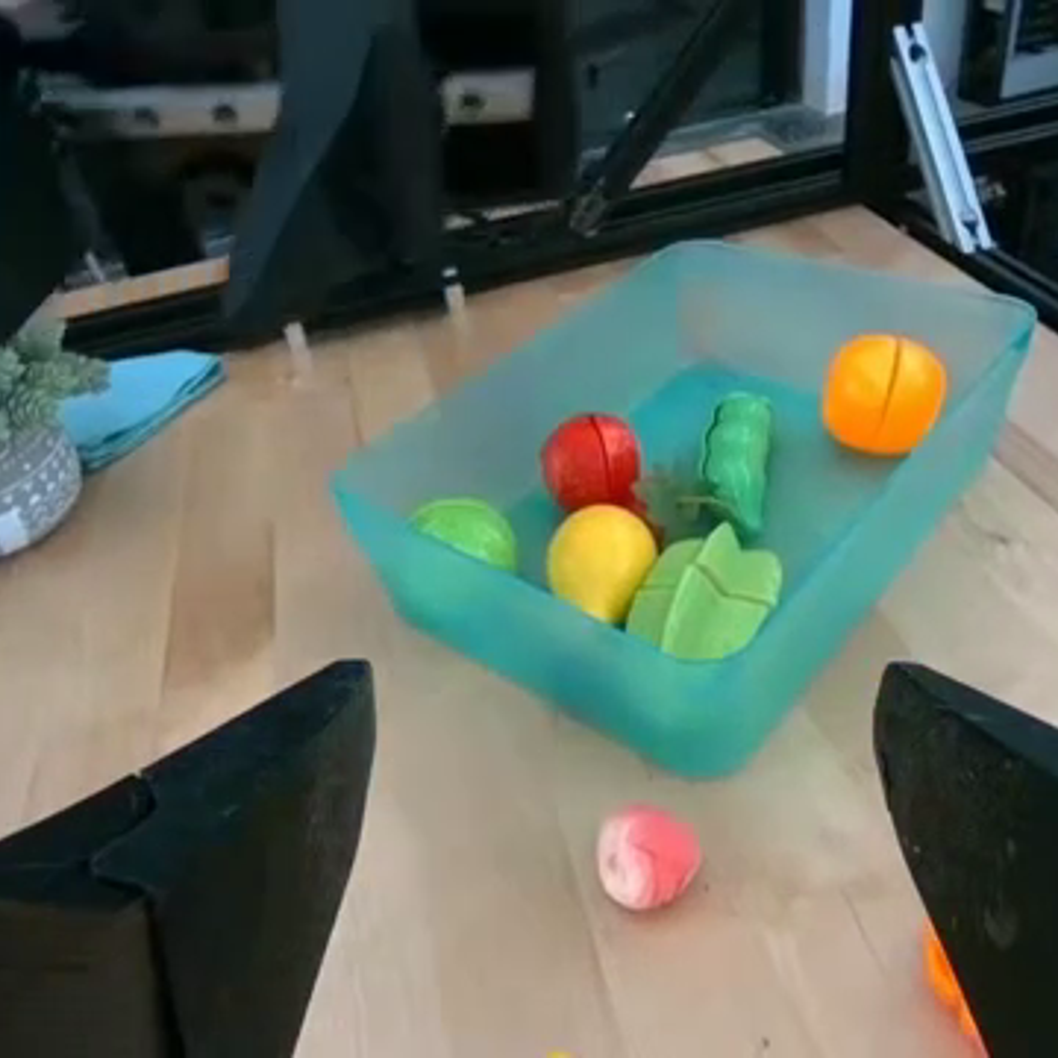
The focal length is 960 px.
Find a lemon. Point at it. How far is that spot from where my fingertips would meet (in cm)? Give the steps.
Where the fingertips would meet: pixel (631, 705), depth ≈ 11.0 cm
Lemon: pixel (603, 548), depth ≈ 36.2 cm
Ahead = object depth − fingertip depth = 36.2 − 11.0 = 25.2 cm
Right of the fingertips ≈ 1.3 cm
Down from the fingertips ≈ -1.5 cm
Total distance = √(ahead² + right² + down²) = √(25.2² + 1.3² + (-1.5)²) = 25.3 cm
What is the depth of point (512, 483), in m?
0.439
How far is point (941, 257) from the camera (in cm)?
59.9
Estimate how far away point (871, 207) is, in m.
0.663
